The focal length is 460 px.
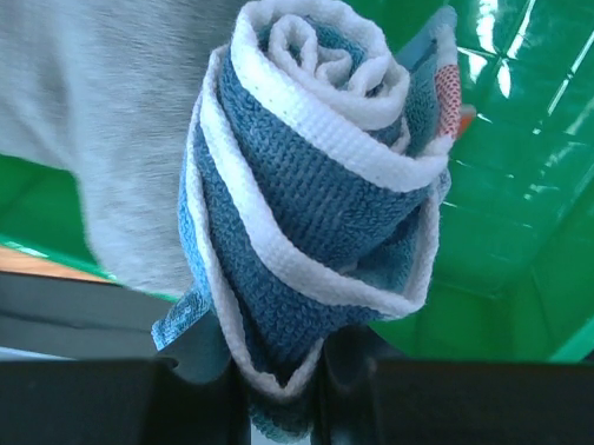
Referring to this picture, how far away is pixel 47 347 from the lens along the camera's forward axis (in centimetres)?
45.6

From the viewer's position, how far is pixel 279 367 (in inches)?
3.55

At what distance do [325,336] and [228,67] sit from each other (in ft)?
0.181

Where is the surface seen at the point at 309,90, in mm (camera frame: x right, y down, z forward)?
(2, -25, 85)

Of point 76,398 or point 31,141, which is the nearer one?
point 76,398

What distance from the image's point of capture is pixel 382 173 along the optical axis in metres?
0.077

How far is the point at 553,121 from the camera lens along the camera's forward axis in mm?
199

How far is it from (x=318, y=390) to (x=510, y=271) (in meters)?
0.206

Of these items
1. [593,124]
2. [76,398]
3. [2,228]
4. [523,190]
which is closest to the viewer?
[76,398]

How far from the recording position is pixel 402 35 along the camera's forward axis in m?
0.190

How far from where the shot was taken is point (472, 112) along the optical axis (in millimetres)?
199

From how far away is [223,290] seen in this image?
0.287 ft

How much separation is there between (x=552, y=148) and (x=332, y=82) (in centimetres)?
15.5

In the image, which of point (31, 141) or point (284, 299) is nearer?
point (284, 299)

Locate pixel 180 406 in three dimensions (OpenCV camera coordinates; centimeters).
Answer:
(-1.3, 2.1, 5.2)

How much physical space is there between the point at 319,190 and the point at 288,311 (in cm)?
2.3

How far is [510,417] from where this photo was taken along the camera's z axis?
3.2 centimetres

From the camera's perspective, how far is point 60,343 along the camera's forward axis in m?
0.443

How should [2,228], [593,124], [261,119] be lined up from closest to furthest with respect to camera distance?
[261,119]
[593,124]
[2,228]

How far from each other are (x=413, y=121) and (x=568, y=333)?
17.2cm

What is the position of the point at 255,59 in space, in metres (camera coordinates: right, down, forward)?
(-0.007, -0.028, 0.078)

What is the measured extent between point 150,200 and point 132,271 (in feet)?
0.135

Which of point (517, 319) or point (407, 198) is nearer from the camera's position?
point (407, 198)
